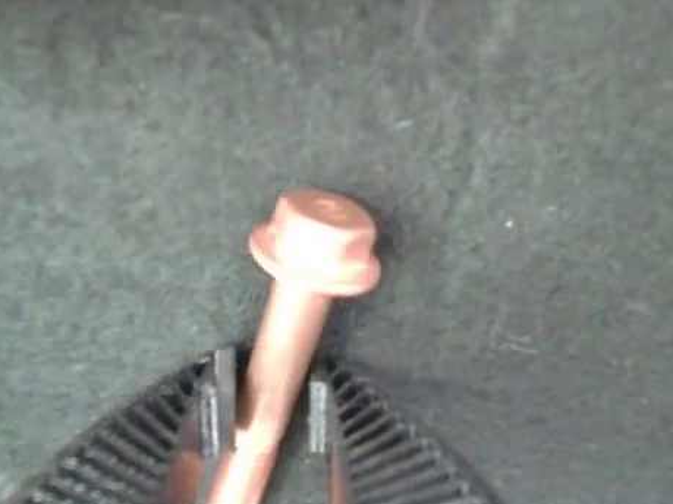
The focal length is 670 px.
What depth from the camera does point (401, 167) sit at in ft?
0.373

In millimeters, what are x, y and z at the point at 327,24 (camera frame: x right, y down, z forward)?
(-1, -36, 105)

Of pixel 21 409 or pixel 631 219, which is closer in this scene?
pixel 631 219

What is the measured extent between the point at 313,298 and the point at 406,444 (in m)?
0.032

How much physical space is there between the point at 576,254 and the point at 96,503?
0.086 metres

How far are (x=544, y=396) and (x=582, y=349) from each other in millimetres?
12

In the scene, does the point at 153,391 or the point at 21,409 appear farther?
the point at 21,409

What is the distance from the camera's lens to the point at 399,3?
4.06 inches

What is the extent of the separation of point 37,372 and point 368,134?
0.282ft

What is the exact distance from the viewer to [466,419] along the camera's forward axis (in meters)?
0.133

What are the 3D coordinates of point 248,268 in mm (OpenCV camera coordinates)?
(-17, 3, 125)

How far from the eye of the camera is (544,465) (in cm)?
13.7

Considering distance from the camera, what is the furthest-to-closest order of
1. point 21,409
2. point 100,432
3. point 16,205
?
1. point 21,409
2. point 16,205
3. point 100,432

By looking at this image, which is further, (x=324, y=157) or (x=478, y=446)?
(x=478, y=446)

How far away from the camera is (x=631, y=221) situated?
0.115m

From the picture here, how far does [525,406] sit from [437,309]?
0.027 m

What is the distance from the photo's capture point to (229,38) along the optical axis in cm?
10.7

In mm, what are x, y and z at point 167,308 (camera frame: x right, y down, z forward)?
(-33, 11, 129)

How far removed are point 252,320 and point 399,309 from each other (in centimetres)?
2.9

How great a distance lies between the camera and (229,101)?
4.38 inches

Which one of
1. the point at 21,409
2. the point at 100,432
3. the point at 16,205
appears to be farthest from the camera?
the point at 21,409

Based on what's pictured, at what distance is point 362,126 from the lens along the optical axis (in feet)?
0.366

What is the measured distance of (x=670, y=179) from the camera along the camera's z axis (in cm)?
11.2
